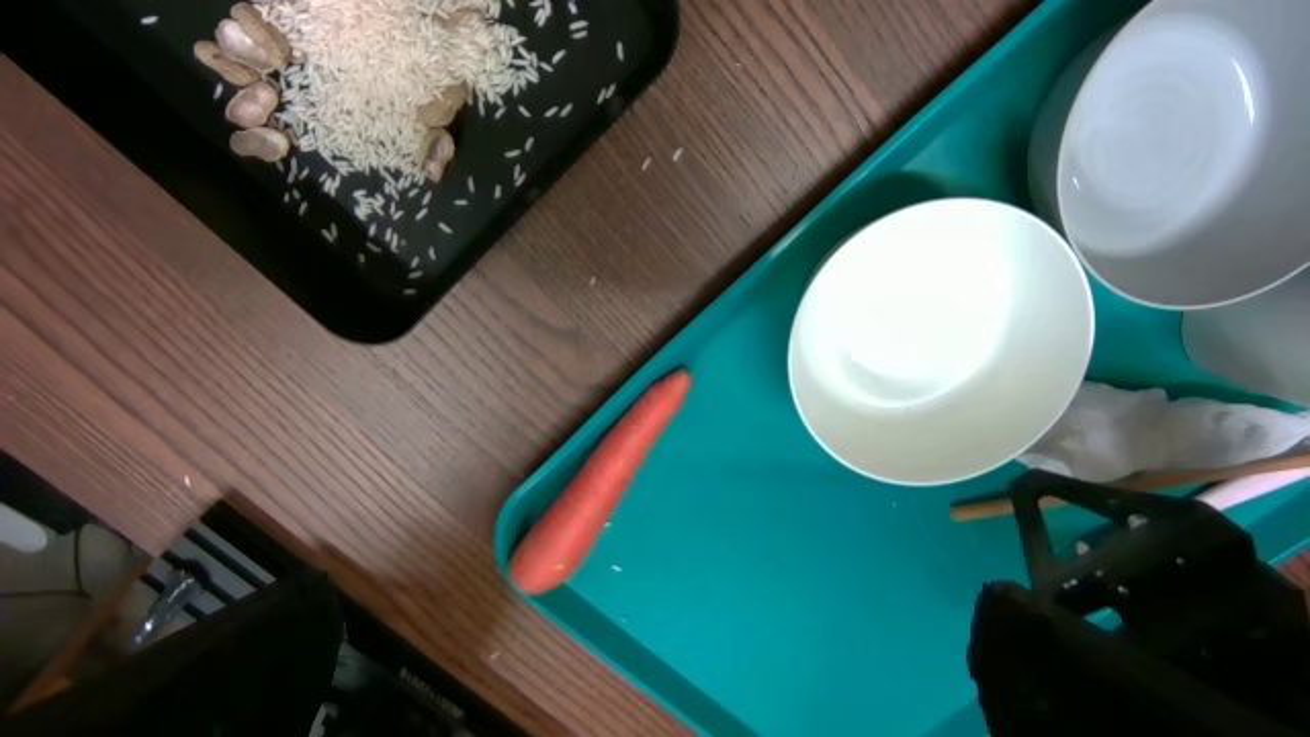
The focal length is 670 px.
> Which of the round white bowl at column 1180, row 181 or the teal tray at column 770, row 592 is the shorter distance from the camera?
The round white bowl.
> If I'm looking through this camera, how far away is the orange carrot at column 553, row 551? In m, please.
0.316 meters.
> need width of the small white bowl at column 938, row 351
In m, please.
0.118 meters.
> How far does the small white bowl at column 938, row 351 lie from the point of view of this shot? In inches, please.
11.9 inches.
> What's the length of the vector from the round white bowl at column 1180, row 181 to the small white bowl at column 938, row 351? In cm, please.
12.0 centimeters.
